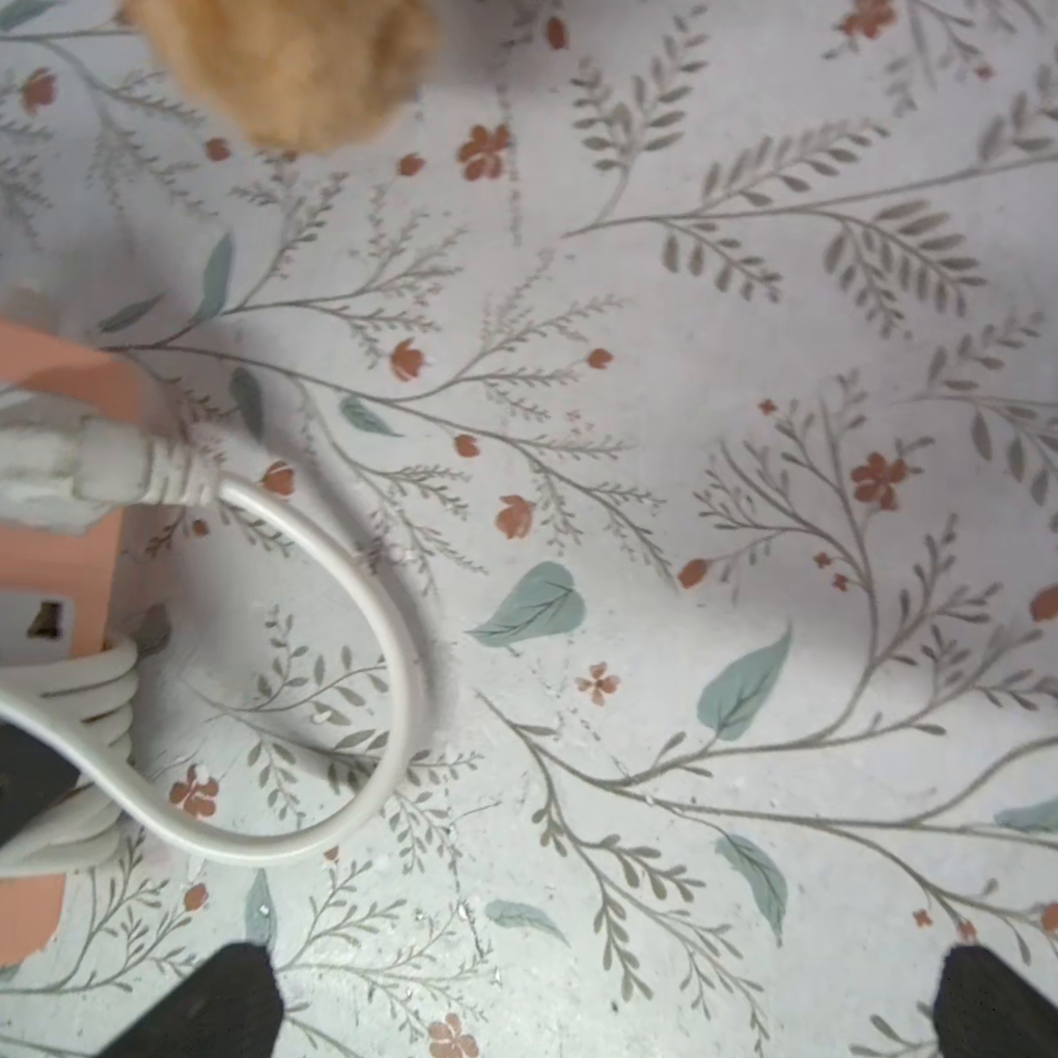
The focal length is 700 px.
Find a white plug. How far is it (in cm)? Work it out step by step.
Pixel: (50, 465)
Edges: (72, 533), (98, 411)
Size in pixels = √((98 - 72)² + (533 - 411)²) = 125 px
Actual size ≈ 3.2 cm
Depth = focal length × actual size / size in pixels = 700 × 3.2 / 125 = 17.9 cm
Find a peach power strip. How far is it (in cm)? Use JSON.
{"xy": [2, 590], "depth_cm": 18.5}
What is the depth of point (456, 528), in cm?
20.3
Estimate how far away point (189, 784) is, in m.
0.22
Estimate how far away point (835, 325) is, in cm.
18.2
